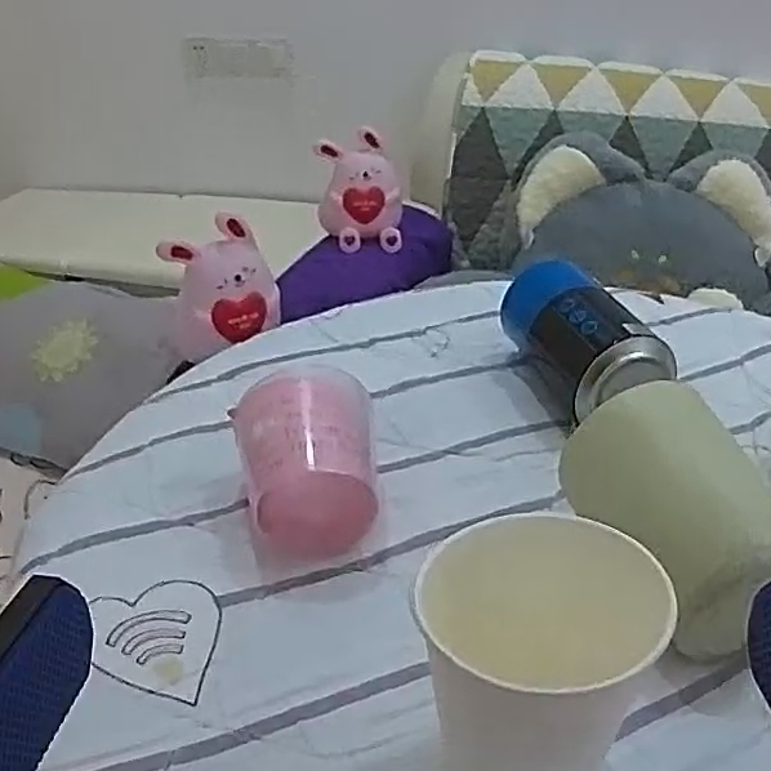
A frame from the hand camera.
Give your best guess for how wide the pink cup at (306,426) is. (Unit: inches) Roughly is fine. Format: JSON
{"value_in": 2}
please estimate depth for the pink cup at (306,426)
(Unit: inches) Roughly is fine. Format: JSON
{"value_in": 13}
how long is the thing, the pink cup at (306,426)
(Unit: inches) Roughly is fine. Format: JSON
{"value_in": 3}
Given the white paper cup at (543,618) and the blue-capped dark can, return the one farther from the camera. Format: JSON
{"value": "blue-capped dark can"}
